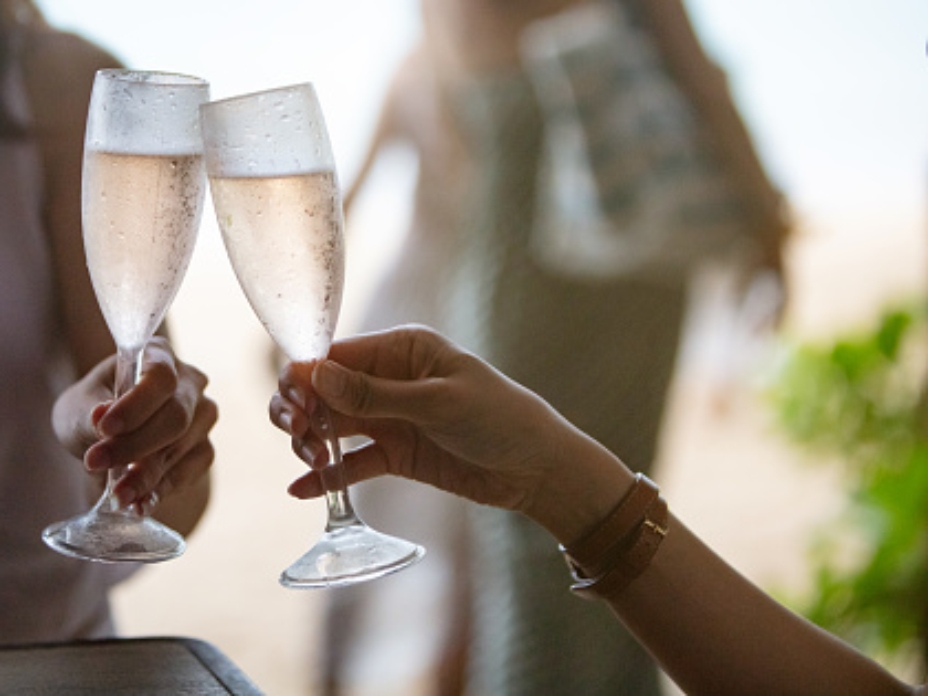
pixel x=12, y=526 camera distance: 113.4 cm
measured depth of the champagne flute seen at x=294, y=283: 84.2 cm
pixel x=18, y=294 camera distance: 111.1 cm
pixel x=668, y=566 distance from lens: 88.5 cm
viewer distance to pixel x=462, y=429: 86.6 cm
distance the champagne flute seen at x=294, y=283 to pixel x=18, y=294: 31.3 cm
